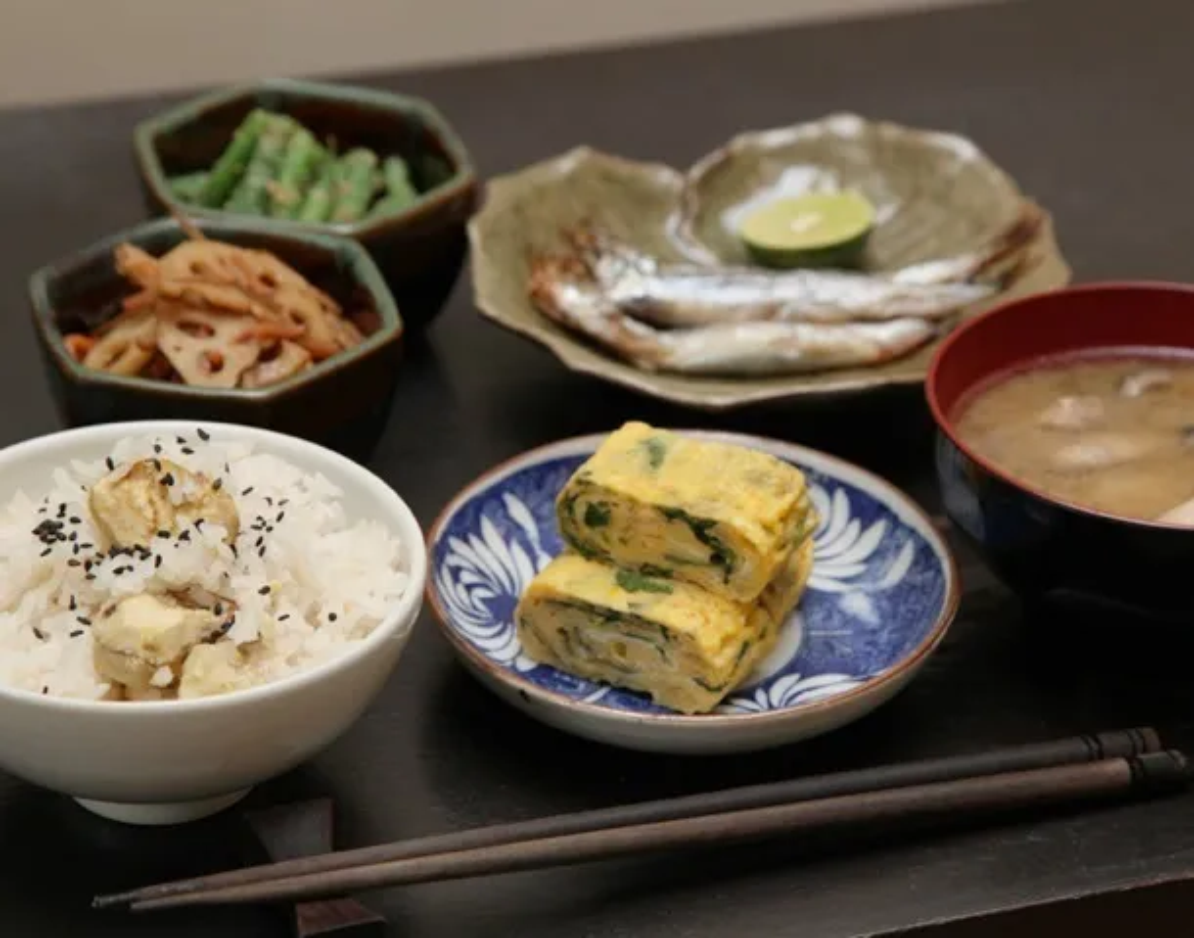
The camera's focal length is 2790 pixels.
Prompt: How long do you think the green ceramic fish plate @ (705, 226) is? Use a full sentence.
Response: In the real world, the longest dimension of the green ceramic fish plate @ (705, 226) is about 0.171 m.

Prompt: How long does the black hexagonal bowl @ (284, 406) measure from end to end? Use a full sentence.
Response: End to end, the black hexagonal bowl @ (284, 406) spans about 0.090 m.

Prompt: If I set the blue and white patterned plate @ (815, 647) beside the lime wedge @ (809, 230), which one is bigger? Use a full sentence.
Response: If the blue and white patterned plate @ (815, 647) and the lime wedge @ (809, 230) were placed side by side, the bigger would be the blue and white patterned plate.

